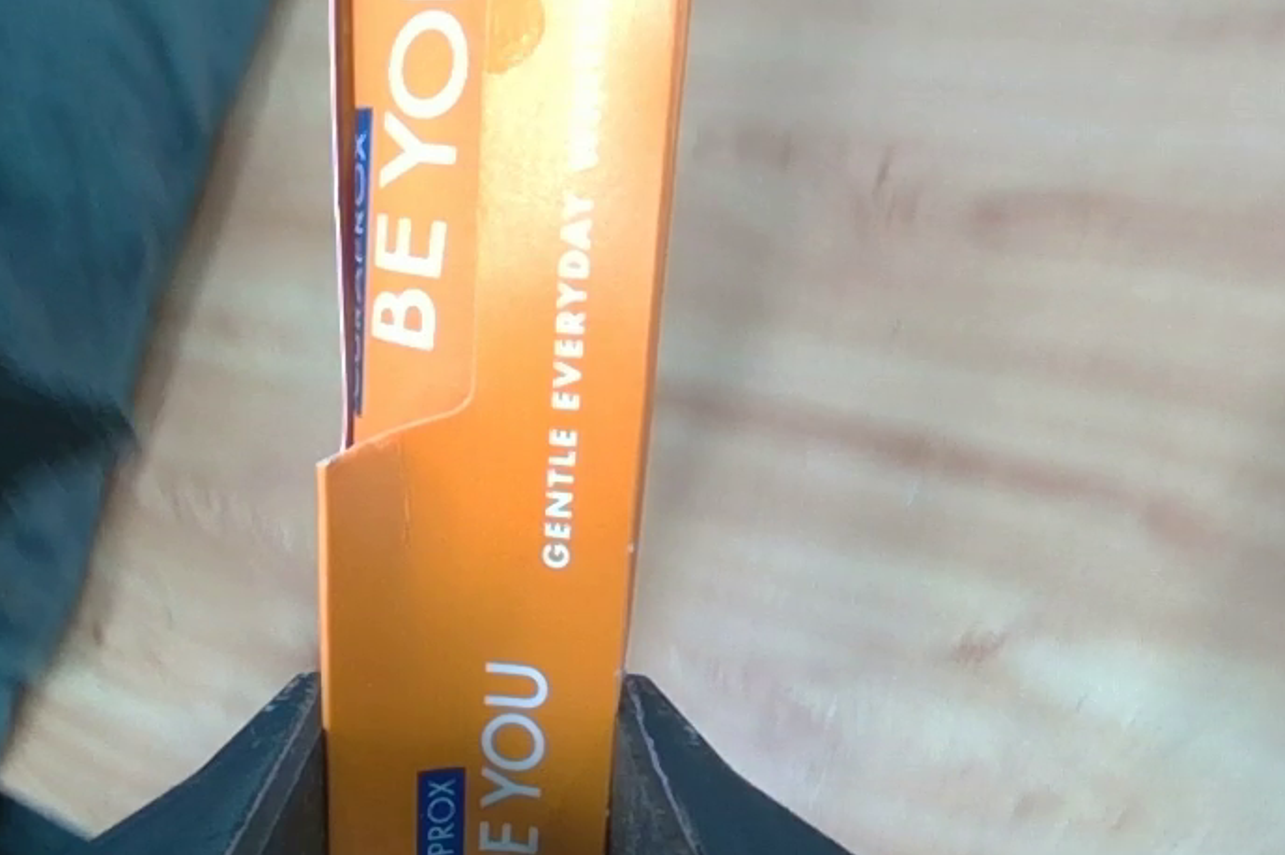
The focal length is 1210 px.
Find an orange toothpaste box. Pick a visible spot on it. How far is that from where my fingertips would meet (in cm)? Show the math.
Where the fingertips would meet: pixel (458, 702), depth: about 14.9 cm
Orange toothpaste box: pixel (507, 0), depth: about 10.5 cm
Ahead = object depth - fingertip depth = 10.5 - 14.9 = -4.4 cm
Right of the fingertips: about 0.4 cm
Down from the fingertips: about -6.6 cm
Straight-line distance = sqrt(ahead^2 + right^2 + down^2) = sqrt((-4.4)^2 + 0.4^2 + (-6.6)^2) = 7.9 cm
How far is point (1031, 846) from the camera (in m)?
0.390
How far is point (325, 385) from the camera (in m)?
0.555
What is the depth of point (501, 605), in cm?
11.9
